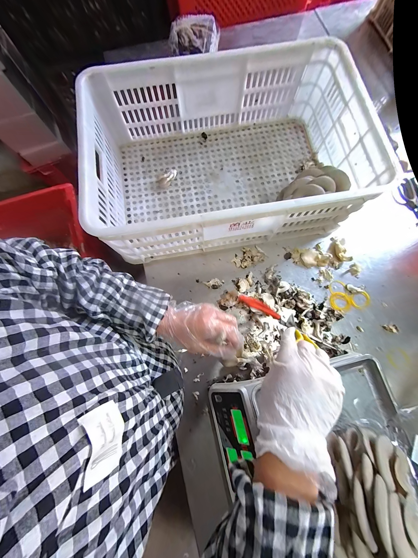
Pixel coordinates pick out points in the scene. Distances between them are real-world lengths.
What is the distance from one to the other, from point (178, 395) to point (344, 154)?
65.7 cm

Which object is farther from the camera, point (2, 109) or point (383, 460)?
point (2, 109)

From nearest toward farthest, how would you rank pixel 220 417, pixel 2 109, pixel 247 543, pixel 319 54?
pixel 247 543, pixel 220 417, pixel 319 54, pixel 2 109

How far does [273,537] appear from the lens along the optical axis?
0.484 ft

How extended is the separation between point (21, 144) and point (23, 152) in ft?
0.163

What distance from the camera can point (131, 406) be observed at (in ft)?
0.608

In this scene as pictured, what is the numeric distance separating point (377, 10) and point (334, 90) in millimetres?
597

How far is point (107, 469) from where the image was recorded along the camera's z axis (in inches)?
5.85

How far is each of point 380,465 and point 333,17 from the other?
1.289m

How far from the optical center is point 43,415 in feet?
0.443

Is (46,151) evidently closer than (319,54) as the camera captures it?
No

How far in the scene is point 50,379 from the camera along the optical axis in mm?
146

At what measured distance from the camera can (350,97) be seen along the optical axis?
423mm

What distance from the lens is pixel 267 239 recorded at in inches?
19.94

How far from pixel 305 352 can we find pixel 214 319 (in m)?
0.138

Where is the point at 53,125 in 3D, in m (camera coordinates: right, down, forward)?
(-1.026, -1.010, 1.259)

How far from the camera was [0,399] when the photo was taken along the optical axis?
0.120m

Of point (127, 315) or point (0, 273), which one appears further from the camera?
point (127, 315)

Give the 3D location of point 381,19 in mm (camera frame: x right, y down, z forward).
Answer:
(602, -906, 665)

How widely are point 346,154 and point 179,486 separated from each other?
1.013 meters

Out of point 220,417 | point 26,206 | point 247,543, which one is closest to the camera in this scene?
point 247,543

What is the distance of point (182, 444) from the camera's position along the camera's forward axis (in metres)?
0.427

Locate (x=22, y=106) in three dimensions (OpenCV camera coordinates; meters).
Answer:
(-0.949, -0.879, 0.970)
